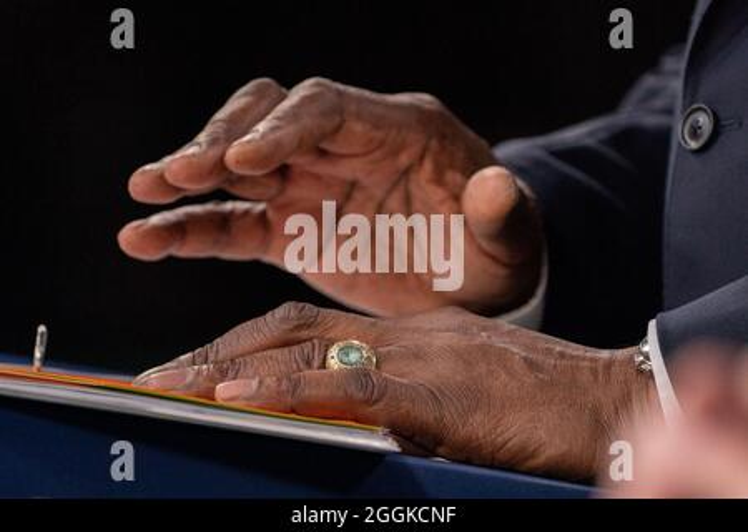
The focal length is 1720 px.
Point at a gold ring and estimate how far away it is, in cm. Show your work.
Position in the image: (351, 356)
Opposite edges: (328, 356), (376, 356)
Apparent span = 376 - 328 = 48 px
True span: about 2.3 cm
Distance = focal length * true span / apparent span = 1720 * 2.3 / 48 = 82.4 cm
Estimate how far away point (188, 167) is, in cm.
99.2
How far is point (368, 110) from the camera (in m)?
1.099
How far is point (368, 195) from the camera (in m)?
1.139
